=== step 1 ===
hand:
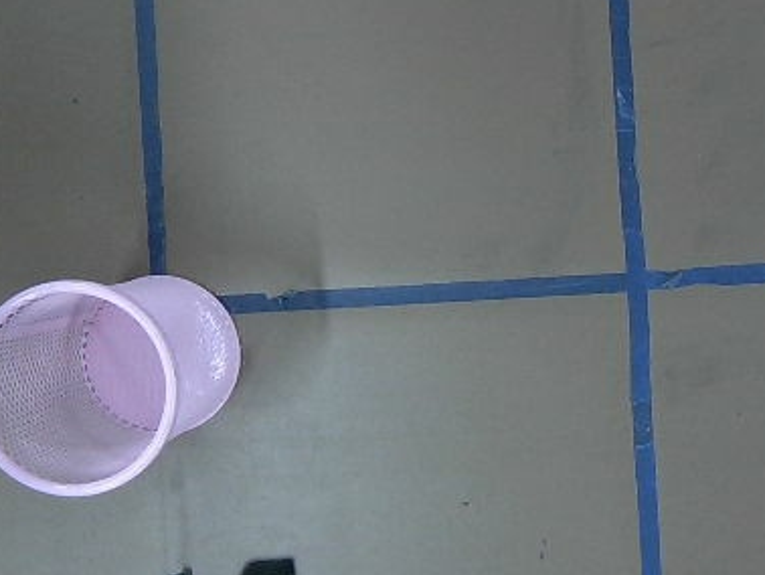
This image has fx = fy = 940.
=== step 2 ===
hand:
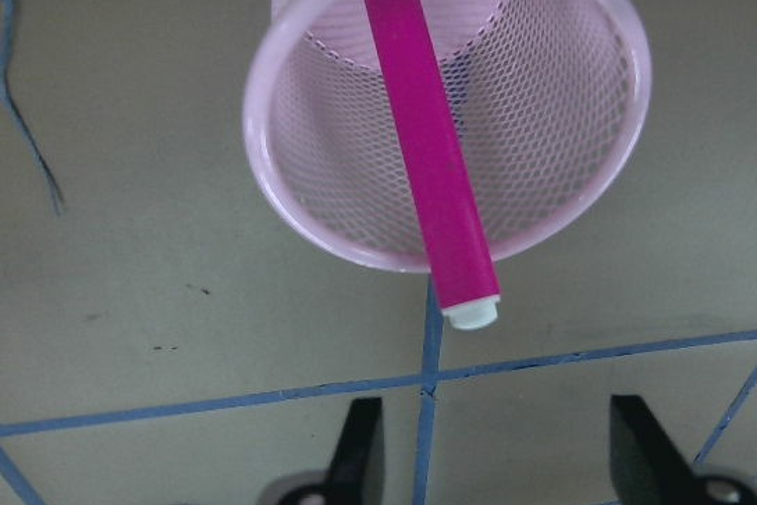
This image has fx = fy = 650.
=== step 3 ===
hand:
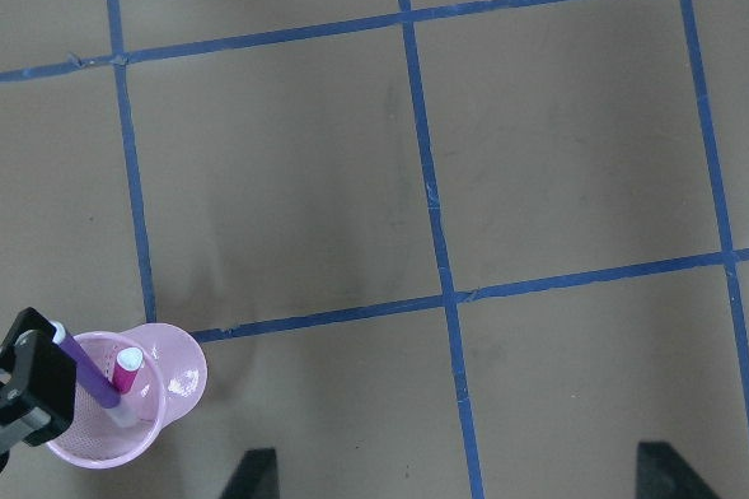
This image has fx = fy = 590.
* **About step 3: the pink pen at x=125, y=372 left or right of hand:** Left.
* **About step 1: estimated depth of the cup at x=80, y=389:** 472 mm.
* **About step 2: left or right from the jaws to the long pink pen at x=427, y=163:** Left.
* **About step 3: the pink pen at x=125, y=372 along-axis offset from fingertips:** 234 mm.
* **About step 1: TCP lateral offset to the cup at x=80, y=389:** 228 mm left.
